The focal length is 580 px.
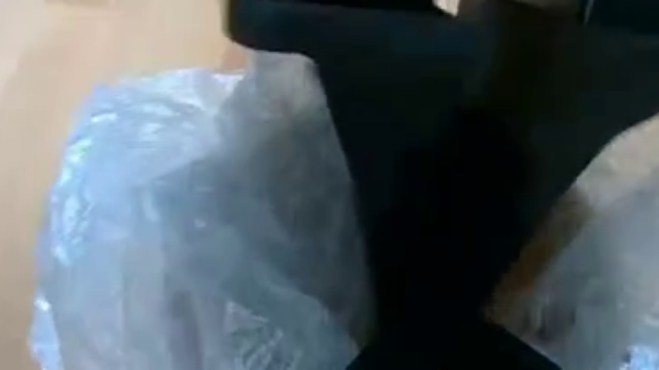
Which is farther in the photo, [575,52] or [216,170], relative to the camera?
[216,170]

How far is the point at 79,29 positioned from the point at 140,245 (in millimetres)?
178

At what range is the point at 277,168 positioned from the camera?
0.119 metres

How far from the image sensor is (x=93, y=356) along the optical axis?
12.3cm

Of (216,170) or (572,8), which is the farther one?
(216,170)

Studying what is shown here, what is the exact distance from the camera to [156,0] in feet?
0.907

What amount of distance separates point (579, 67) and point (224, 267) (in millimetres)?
77

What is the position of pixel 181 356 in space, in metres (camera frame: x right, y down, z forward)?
(-0.030, 0.035, 0.119)

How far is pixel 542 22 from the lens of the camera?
7.9cm

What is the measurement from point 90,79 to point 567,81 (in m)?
0.217

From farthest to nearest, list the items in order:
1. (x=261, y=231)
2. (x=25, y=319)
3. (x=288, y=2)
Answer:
1. (x=25, y=319)
2. (x=261, y=231)
3. (x=288, y=2)

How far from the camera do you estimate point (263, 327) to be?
0.118 meters

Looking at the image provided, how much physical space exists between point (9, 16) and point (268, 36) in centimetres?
23.5

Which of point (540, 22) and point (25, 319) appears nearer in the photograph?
point (540, 22)

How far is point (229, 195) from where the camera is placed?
0.121 metres

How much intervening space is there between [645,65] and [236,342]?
89mm

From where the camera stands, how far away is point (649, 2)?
2.88 inches

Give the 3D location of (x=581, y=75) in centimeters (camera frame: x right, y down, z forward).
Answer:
(3.6, -1.6, 8.1)

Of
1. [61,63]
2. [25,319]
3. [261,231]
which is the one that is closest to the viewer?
[261,231]

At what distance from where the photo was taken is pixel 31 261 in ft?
0.686

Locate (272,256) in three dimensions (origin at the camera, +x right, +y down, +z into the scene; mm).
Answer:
(-11, 15, 118)

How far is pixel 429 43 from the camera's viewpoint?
0.260 feet

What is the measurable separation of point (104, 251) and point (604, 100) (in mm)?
100
